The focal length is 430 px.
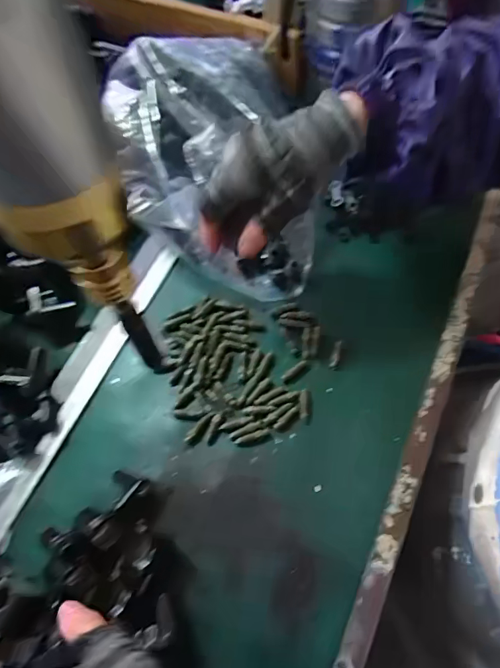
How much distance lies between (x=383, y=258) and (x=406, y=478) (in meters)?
0.226

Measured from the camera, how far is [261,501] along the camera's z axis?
1.094ft

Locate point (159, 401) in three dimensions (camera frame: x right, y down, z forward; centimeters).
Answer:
(-7.4, 6.6, 38.9)

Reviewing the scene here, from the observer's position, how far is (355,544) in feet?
1.001

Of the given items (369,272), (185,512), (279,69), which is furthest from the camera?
(279,69)

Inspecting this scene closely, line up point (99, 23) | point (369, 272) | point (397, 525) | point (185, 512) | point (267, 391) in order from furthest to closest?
point (99, 23), point (369, 272), point (267, 391), point (185, 512), point (397, 525)

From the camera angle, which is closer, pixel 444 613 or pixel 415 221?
pixel 444 613

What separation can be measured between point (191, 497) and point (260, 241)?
0.671 ft

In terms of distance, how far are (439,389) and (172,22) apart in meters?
0.512

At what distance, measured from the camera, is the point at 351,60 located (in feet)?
1.107

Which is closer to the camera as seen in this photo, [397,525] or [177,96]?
[397,525]

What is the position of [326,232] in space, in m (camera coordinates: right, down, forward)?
(0.083, -0.094, 0.453)

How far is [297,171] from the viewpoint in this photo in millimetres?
303

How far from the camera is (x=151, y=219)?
418 millimetres

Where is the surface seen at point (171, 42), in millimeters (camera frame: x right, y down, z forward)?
(-65, -269, 488)

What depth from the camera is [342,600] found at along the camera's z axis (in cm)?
28.6

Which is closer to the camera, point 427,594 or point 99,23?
point 427,594

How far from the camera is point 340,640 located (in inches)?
10.73

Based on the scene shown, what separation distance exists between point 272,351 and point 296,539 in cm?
16.4

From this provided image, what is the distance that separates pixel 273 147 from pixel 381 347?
18.7cm

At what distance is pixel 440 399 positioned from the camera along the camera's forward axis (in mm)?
353

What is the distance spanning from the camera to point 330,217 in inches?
18.16

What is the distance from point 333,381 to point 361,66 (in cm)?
23.1
